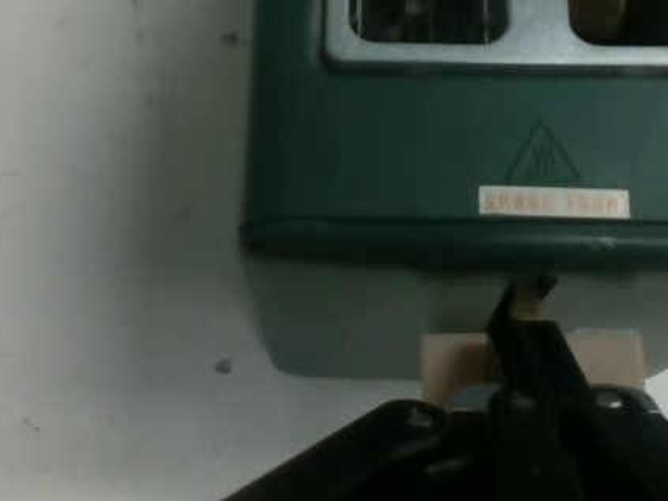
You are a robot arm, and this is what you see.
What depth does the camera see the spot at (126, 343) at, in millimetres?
348
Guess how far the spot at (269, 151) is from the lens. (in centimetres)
19.5
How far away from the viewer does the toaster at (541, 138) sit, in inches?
7.6
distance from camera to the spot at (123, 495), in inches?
13.1
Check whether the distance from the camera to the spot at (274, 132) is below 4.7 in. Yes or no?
no
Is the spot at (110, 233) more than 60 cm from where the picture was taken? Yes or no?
no
